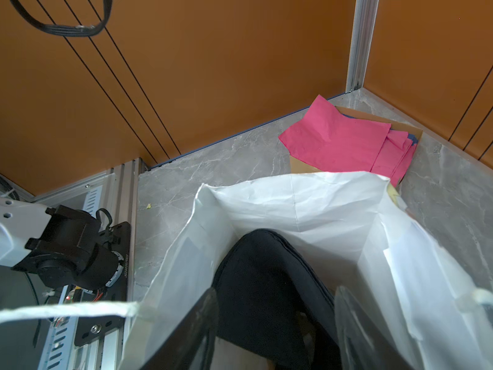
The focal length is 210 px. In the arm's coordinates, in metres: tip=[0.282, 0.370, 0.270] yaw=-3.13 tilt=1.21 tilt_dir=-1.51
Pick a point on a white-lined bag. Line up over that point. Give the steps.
White-lined bag: at (307, 205)
Going straight down, the gripper lands at: (299, 357)
Error right in the image ≈ 0.018 m
Error up in the image ≈ 0.056 m
Image right, in the arm's axes = (cos(yaw), sin(yaw)) = (cos(-3.13), sin(-3.13)) = (-1.000, -0.012)
Image up, in the arm's axes = (-sin(yaw), cos(yaw)) = (0.012, -1.000)
Move = error right * image right + error up * image up = 0.018 * (-1.000, -0.012) + 0.056 * (0.012, -1.000) = (-0.017, -0.056) m
New position = tip + move = (0.282, 0.370) + (-0.017, -0.056) = (0.265, 0.314) m
Distance to move = sqrt((-0.017)^2 + (-0.056)^2) = 0.059 m
Already lined up (within 0.02 m)? 0.059 >= 0.02, so no
